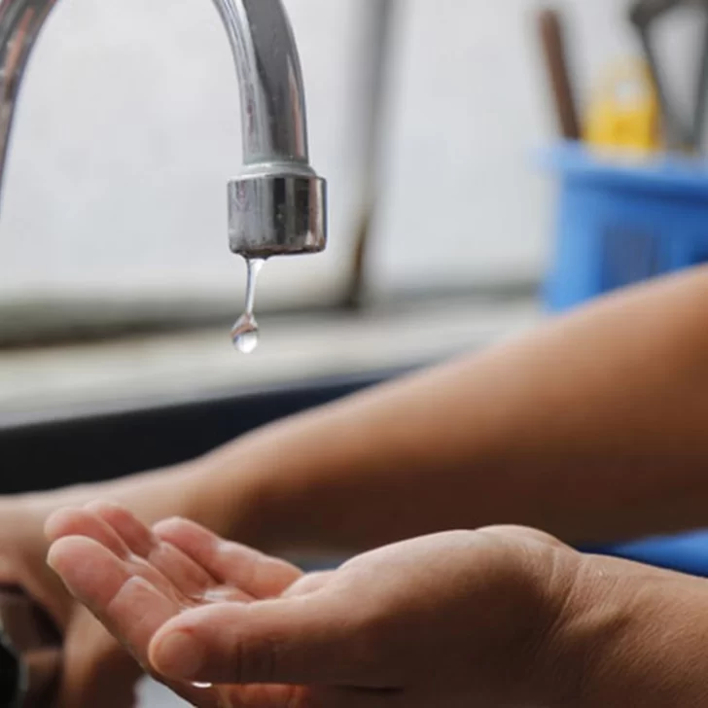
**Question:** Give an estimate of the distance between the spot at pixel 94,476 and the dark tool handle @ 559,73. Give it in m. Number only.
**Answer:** 0.47

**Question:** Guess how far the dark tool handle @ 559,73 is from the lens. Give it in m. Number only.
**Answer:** 1.23

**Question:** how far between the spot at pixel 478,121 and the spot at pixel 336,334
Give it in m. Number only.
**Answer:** 0.26

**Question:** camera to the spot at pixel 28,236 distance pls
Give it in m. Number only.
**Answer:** 1.20

